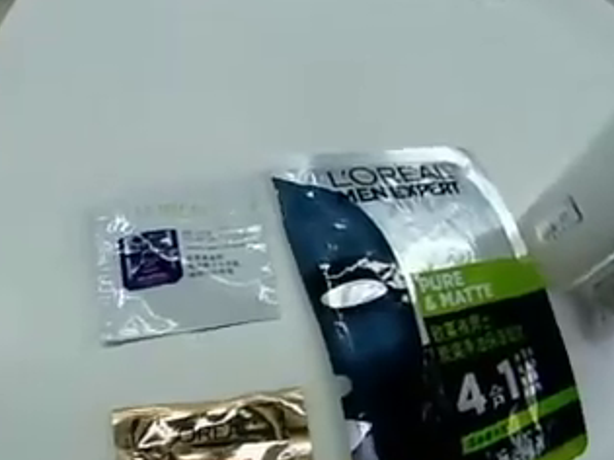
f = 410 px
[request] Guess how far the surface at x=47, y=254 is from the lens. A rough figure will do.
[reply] The camera is 13 cm from the surface at x=47, y=254.
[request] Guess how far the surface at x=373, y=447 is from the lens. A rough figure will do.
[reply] The camera is 12 cm from the surface at x=373, y=447.
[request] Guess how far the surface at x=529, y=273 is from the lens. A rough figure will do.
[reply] The camera is 17 cm from the surface at x=529, y=273.
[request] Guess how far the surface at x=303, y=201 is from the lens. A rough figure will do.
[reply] The camera is 16 cm from the surface at x=303, y=201.
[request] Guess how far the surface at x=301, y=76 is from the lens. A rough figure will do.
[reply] The camera is 21 cm from the surface at x=301, y=76.
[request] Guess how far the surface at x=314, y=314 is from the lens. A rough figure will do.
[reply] The camera is 14 cm from the surface at x=314, y=314.
